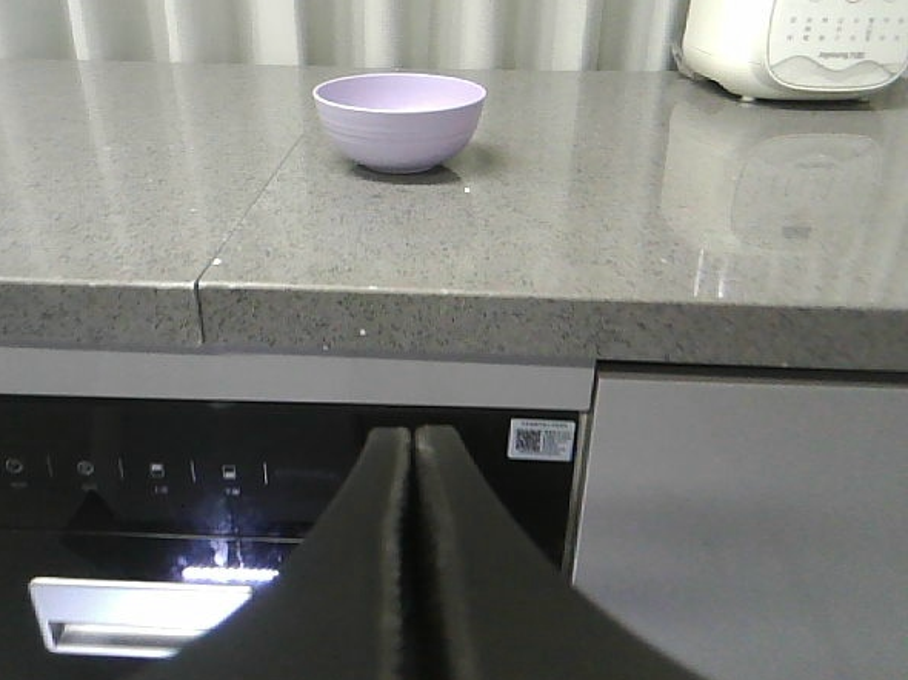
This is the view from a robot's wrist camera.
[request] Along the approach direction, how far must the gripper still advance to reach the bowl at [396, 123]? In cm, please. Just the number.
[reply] 43.4
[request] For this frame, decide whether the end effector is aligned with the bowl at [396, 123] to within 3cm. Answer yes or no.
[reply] yes
